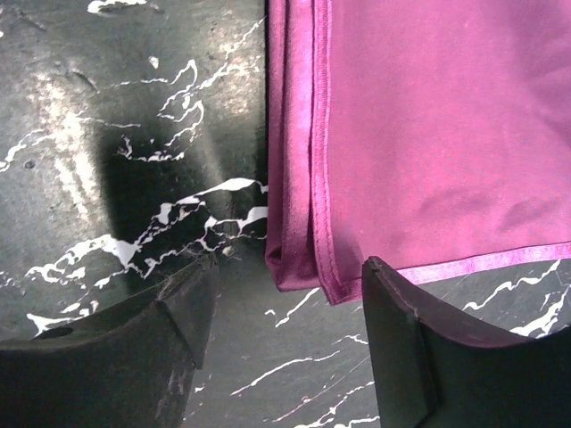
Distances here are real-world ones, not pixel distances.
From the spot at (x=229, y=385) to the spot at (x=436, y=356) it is 5 inches.
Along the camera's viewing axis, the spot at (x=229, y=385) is 7 inches out.
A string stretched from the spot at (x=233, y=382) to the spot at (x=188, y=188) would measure 4 inches.
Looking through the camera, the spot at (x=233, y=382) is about 7 inches away.
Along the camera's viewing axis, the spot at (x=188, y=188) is 6 inches out.
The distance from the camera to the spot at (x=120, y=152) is 5 inches.
